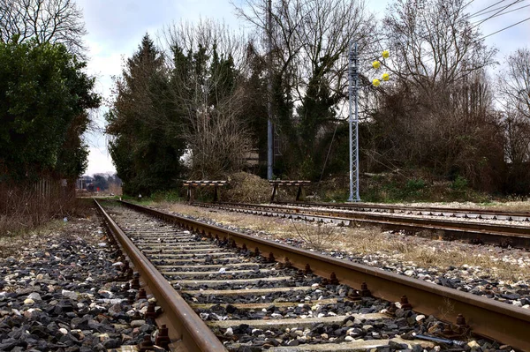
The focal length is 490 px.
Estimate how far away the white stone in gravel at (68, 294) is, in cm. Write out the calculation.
Edges: (61, 293), (77, 296)
True size ≈ 15.8 cm
Apparent size = √((77 − 61)² + (296 − 293)²) = 16 px
Distance from the camera = focal length × true size / apparent size = 490 × 15.8 / 16 = 483.9 cm
